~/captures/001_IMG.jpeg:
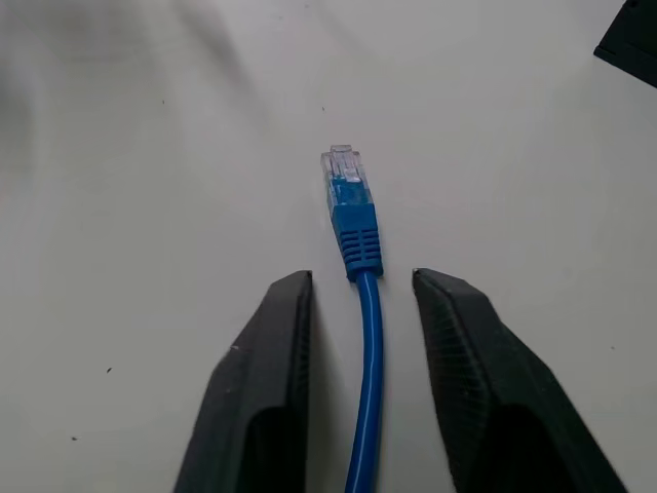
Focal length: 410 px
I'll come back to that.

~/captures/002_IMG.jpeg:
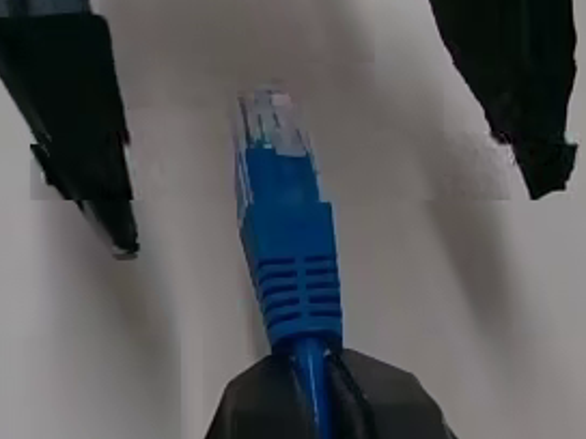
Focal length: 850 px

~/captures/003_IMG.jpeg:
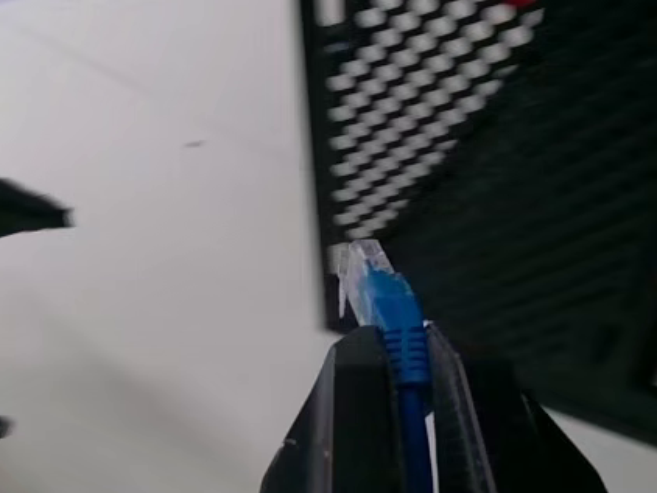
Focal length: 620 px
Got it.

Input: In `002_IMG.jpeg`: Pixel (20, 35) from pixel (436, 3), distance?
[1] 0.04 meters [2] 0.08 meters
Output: [2]
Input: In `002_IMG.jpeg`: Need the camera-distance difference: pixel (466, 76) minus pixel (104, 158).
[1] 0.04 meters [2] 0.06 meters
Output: [1]
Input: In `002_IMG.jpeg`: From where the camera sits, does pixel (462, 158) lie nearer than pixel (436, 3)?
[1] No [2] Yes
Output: [1]
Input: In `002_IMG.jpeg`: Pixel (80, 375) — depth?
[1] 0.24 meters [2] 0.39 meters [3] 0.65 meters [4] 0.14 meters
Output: [4]
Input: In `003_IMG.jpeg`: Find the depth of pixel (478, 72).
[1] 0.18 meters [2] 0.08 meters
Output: [1]
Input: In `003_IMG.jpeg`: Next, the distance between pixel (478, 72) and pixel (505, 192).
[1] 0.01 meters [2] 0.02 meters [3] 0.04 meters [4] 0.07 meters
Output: [3]
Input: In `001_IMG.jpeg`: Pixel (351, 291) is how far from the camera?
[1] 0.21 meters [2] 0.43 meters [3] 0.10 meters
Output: [3]
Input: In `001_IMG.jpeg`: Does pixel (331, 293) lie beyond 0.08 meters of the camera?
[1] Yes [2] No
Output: [1]
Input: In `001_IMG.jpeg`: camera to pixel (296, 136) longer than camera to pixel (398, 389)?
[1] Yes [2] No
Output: [1]
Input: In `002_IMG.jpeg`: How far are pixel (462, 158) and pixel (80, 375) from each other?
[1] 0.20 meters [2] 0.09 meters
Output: [2]
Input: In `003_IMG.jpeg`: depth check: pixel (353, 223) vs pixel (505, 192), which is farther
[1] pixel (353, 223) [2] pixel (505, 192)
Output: [1]
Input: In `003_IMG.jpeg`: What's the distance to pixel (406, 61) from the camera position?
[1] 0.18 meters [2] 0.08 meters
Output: [1]
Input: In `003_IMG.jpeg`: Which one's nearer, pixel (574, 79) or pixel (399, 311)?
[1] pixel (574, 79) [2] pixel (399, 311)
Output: [2]
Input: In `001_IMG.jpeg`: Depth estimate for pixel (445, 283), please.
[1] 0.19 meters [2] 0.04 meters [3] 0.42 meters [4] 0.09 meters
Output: [4]
